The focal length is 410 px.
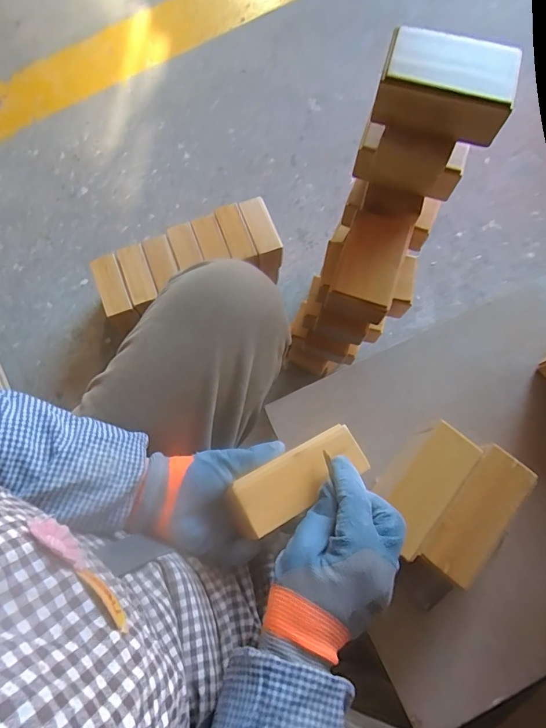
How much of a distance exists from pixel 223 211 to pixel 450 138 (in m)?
0.488

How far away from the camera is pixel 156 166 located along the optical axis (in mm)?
1027

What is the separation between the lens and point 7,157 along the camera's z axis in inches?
39.77

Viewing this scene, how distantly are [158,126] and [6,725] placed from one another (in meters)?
1.209

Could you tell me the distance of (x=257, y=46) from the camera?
1.140m

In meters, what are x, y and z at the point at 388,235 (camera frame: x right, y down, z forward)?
(0.147, -0.165, 0.524)

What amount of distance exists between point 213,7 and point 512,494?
4.810ft

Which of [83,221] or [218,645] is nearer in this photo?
[218,645]

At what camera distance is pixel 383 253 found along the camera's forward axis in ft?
1.698

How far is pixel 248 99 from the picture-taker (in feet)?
3.615

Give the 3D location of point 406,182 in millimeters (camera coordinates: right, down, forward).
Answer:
(158, -215, 487)

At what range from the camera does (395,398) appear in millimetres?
481

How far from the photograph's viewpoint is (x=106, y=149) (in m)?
1.049

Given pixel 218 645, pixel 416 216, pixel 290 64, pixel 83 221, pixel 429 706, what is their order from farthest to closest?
pixel 290 64, pixel 83 221, pixel 416 216, pixel 429 706, pixel 218 645

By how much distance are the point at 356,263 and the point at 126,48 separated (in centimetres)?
115.9

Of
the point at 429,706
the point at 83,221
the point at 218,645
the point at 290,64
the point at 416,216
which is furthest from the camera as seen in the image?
the point at 290,64

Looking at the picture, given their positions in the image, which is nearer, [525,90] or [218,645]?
[218,645]

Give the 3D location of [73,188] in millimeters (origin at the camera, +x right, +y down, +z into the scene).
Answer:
(-484, -426, 998)

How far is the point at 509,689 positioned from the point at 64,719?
1.395 ft

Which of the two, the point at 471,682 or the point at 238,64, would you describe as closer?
the point at 471,682

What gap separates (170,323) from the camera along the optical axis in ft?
1.329

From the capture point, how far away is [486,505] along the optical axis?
1.216ft

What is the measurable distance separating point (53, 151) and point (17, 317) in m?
0.456
